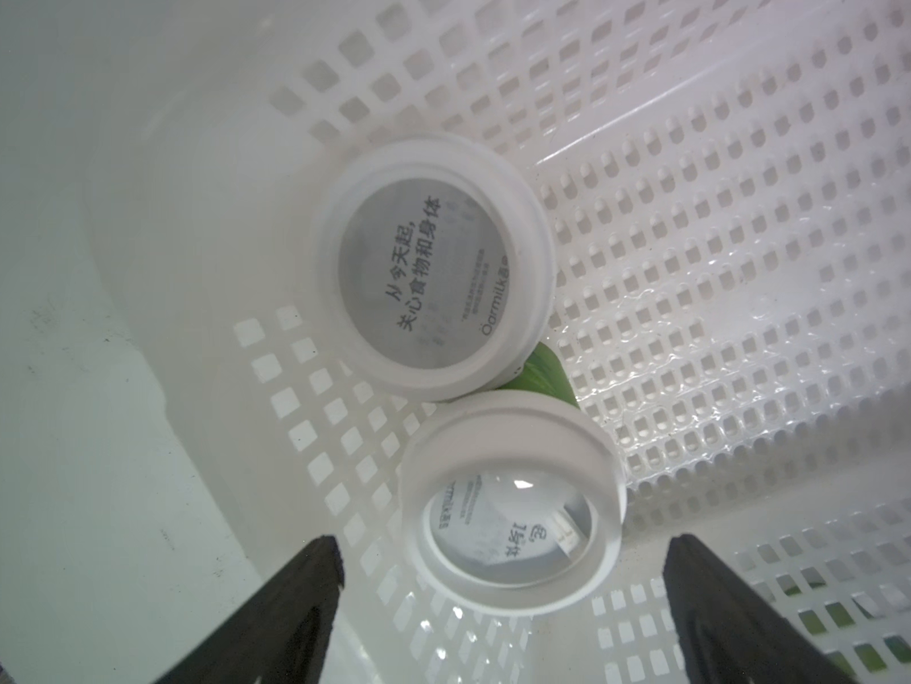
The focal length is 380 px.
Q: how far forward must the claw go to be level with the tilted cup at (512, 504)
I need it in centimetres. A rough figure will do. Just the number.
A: 2
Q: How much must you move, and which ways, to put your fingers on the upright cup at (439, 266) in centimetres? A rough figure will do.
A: 2 to the left, 6 up, 4 forward
